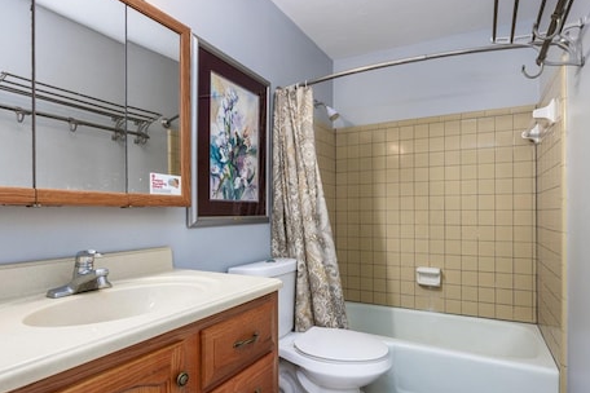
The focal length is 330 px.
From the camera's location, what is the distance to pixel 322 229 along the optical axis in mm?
1971

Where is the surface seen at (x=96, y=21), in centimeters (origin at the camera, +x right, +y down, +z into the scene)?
(-64, -57, 119)

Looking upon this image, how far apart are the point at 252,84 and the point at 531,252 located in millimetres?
2068

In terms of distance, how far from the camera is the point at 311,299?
1.91 meters

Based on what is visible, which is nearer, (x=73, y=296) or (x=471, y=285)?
(x=73, y=296)

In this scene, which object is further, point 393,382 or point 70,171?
point 393,382

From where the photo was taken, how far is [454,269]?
2271 mm

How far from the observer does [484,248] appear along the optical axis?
2.18m

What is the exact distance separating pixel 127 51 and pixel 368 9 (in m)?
1.50

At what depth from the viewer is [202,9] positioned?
5.32 feet

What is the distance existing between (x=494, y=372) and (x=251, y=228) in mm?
1485

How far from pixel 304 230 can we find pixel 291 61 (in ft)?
3.79

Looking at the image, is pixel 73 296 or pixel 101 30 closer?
pixel 73 296

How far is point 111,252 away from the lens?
1194 millimetres

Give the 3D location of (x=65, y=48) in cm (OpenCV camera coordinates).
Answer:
(-69, -45, 111)

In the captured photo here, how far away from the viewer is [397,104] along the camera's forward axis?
8.52 ft

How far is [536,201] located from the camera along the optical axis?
2.03m

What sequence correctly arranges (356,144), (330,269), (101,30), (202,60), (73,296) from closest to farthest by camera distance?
(73,296) < (101,30) < (202,60) < (330,269) < (356,144)

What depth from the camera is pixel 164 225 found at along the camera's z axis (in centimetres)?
140

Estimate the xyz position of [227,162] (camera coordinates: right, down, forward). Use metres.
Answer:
(-0.32, -0.16, 1.69)

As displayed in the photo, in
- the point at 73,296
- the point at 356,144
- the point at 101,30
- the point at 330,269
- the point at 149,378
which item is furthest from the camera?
the point at 356,144

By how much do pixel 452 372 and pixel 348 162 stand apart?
172cm

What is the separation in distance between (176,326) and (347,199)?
7.01 feet
